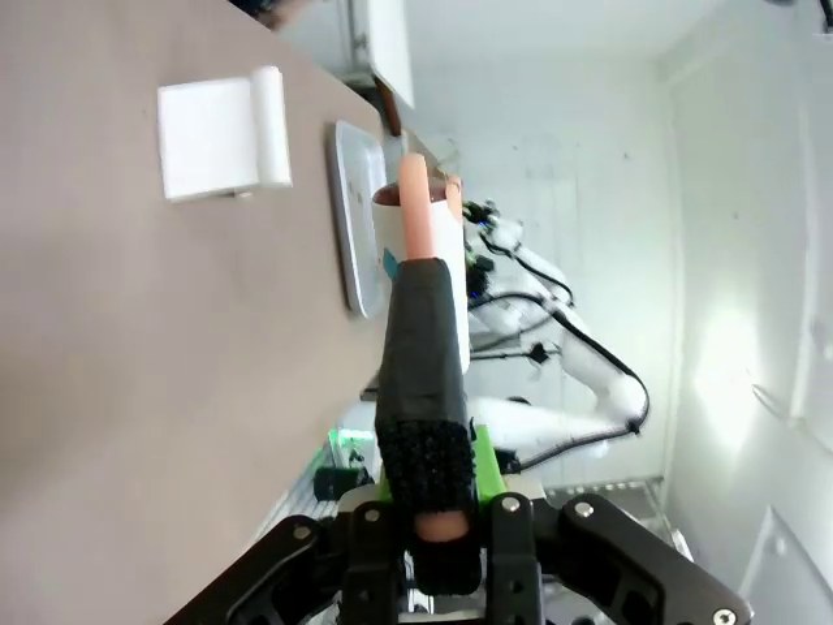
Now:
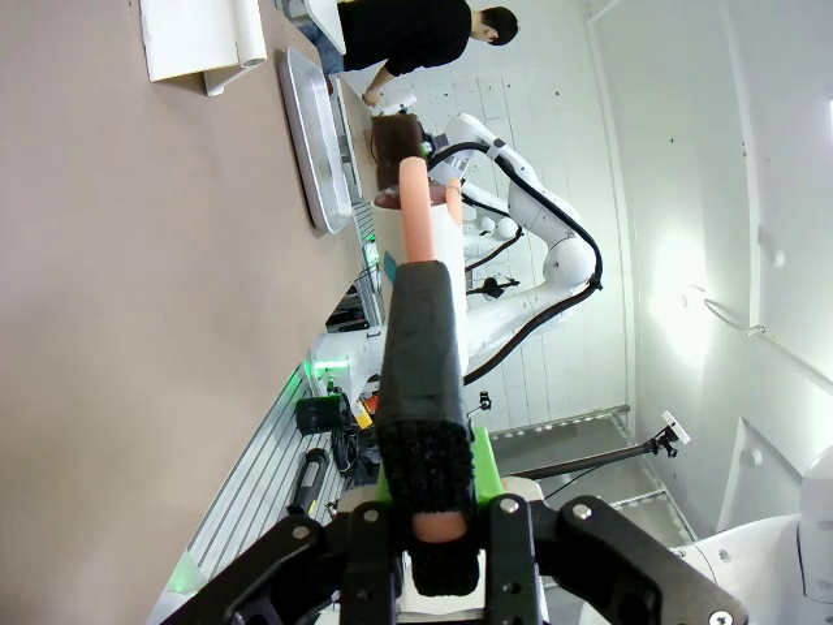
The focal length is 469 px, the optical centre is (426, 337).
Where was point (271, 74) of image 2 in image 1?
[317, 153]
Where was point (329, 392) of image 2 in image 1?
[351, 461]
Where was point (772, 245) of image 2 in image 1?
[823, 337]
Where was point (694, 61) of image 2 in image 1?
[762, 137]
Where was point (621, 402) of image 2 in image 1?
[656, 472]
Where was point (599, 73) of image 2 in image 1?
[668, 137]
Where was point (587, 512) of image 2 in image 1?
on the gripper
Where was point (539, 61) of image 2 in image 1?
[609, 120]
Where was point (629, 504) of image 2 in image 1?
hidden
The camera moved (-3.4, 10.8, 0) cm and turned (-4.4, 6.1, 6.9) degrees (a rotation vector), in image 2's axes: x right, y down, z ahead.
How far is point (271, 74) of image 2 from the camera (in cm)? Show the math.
Same point in image 1: (317, 153)
Lens distortion: too large to triangulate
Depth by eye ~ 65.9 cm
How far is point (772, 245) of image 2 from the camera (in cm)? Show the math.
Same point in image 1: (823, 337)
Lens distortion: too large to triangulate
Depth by eye ~ 195.5 cm
